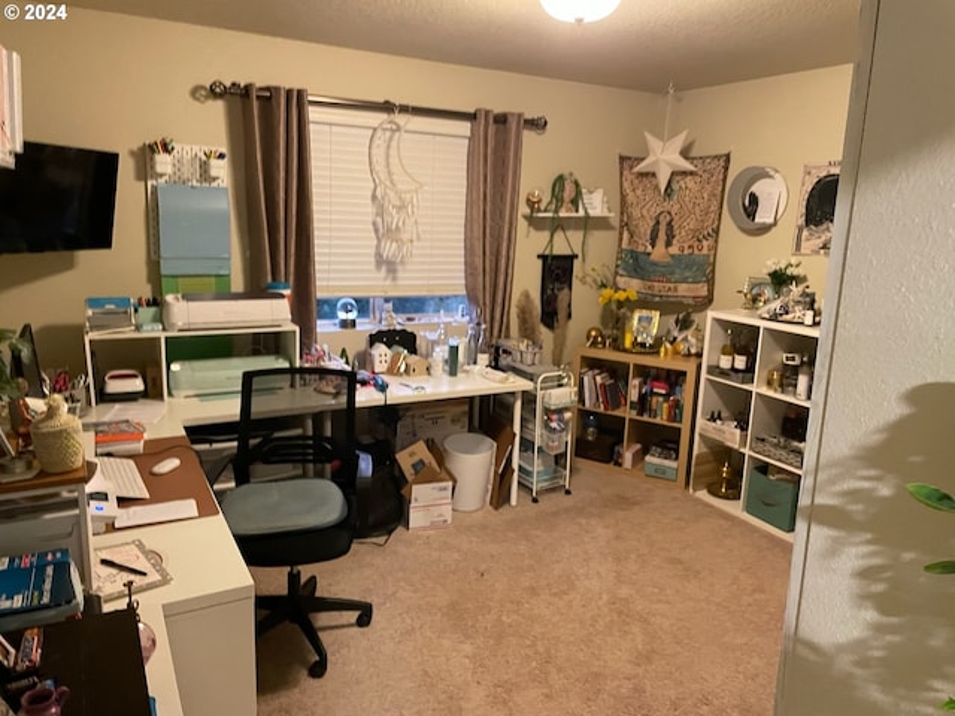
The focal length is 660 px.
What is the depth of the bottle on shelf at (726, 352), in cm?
366.8
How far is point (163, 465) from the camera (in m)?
2.248
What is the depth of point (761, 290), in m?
3.686
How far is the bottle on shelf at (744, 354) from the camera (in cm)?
360.5
